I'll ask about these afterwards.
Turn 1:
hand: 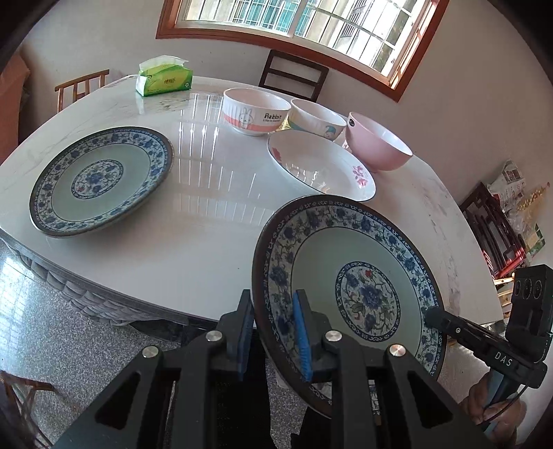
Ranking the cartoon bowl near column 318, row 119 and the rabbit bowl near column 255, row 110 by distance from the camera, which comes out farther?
the cartoon bowl
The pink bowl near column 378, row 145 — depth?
306 millimetres
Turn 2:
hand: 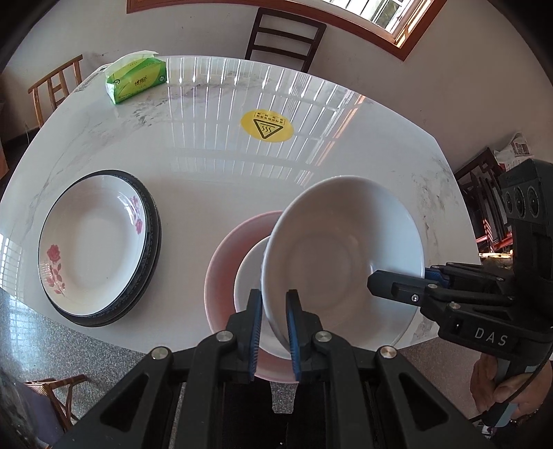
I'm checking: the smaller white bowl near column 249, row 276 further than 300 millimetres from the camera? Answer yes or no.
no
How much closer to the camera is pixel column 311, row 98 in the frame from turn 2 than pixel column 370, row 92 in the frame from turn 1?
534 millimetres
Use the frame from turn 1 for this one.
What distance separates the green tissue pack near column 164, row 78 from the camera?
345 millimetres
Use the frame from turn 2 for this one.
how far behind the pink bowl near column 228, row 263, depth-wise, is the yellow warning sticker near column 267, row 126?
180 millimetres
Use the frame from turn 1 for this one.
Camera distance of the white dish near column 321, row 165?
328 millimetres
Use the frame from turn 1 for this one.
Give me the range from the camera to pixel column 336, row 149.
331 millimetres
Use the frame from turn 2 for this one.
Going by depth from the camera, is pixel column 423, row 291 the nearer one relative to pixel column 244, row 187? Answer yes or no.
yes
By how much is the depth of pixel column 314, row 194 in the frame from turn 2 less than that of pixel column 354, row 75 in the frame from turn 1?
765 millimetres
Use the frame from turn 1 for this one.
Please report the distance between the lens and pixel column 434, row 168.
1331 millimetres
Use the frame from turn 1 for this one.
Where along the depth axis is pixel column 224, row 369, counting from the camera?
64 millimetres
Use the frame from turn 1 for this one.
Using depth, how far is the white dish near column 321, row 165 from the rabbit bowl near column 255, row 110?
138 millimetres
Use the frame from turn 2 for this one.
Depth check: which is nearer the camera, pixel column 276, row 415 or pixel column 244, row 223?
pixel column 244, row 223
